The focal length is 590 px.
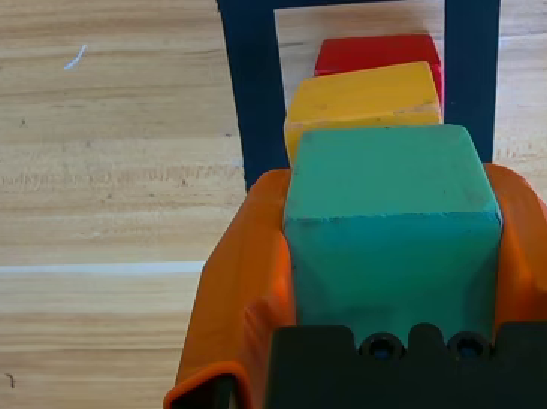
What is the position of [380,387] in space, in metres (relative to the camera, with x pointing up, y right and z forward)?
(-0.022, 0.013, 0.072)

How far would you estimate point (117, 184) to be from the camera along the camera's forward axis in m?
0.260

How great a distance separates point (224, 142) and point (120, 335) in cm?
12.0

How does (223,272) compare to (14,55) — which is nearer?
(223,272)

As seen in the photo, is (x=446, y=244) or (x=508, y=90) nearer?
(x=446, y=244)

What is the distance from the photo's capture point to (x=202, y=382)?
8.8cm

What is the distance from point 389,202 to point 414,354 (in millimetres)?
37

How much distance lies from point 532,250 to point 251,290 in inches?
1.91

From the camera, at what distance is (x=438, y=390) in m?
0.070

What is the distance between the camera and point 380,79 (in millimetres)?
156

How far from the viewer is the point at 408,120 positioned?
14.2 cm

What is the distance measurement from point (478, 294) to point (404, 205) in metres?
0.024

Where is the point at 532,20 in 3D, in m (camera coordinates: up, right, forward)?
(0.067, 0.094, 0.199)

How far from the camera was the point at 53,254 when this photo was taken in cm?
28.4

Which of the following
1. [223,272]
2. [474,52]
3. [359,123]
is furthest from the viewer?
[474,52]

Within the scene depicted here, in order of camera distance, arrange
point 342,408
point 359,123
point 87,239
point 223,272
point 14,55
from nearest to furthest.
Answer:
point 342,408 → point 223,272 → point 359,123 → point 14,55 → point 87,239

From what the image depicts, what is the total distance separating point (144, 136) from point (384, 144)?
0.144 meters

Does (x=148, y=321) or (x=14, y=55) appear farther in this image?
(x=148, y=321)

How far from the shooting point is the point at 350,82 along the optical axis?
157 mm

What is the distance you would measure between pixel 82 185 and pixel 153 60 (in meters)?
0.067

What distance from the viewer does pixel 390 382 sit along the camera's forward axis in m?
0.072

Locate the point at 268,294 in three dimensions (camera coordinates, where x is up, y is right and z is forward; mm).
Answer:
(-15, -1, 99)

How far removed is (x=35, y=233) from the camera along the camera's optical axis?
0.279 meters
